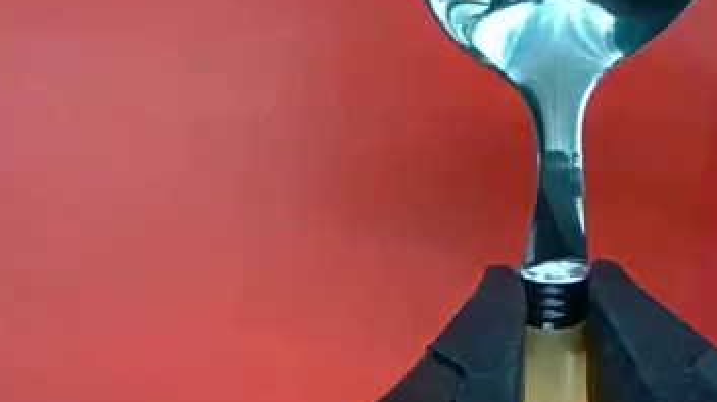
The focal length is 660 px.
Is distance camera to point (233, 180) smaller than 30 cm?
(A) Yes
(B) No
Answer: (A) Yes
I want the one farther from the camera, point (258, 45) or point (72, 182).
(A) point (258, 45)
(B) point (72, 182)
Answer: (B) point (72, 182)
How far back from the lens is point (168, 33)?
(A) 13.9 cm
(B) 23.4 cm
Answer: (A) 13.9 cm
Guess how far point (658, 123) is from the lens.
(A) 6.3 cm
(B) 11.6 cm
Answer: (B) 11.6 cm
What depth does the camera see point (299, 384) at?
(A) 15.5 cm
(B) 7.1 cm
Answer: (A) 15.5 cm
